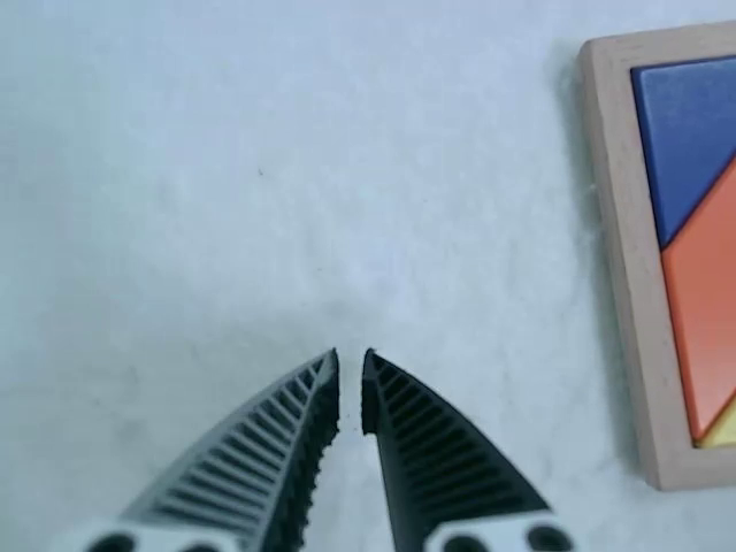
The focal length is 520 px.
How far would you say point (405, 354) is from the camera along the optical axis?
0.145 m

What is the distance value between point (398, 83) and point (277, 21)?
40 mm

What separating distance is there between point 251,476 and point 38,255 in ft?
0.341

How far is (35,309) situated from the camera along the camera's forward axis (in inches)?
5.88

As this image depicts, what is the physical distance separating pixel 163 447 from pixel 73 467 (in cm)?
2.7

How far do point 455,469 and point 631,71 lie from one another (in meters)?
0.112

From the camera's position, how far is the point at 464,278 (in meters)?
0.145

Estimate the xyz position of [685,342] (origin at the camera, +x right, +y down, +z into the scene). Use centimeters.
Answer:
(8.0, 1.6, 13.1)

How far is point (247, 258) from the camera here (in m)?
0.148

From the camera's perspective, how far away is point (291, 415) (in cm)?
10.6

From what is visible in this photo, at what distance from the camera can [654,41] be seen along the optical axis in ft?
0.450

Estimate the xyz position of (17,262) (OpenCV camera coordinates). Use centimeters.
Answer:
(-10.1, -0.4, 15.0)

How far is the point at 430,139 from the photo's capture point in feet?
0.485

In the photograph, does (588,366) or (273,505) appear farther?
(588,366)

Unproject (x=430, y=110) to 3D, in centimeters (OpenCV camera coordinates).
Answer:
(1.8, -4.7, 14.8)

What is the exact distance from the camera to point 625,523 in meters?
0.139

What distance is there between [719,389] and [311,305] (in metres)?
0.107

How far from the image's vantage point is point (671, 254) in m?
0.132

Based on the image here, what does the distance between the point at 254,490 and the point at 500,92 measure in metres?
0.121

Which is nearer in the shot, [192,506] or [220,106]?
[192,506]

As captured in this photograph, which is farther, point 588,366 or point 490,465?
point 588,366
